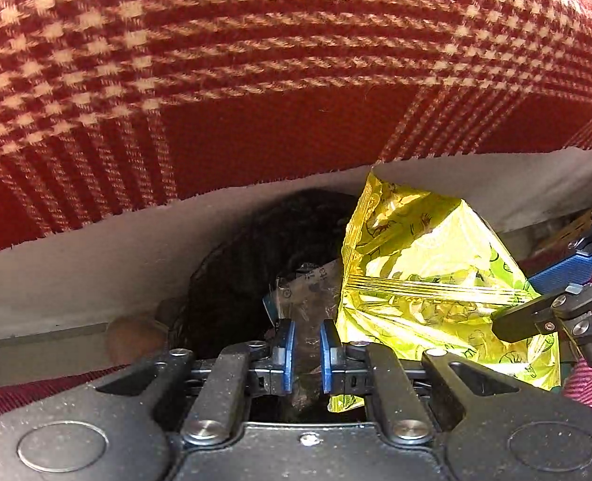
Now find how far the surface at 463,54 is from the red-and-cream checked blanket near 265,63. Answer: ~92 millimetres.
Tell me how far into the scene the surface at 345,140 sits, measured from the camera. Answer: ~184 millimetres.
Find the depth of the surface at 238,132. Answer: ~155 millimetres.
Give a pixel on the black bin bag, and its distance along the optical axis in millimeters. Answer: 242,266, 331 millimetres
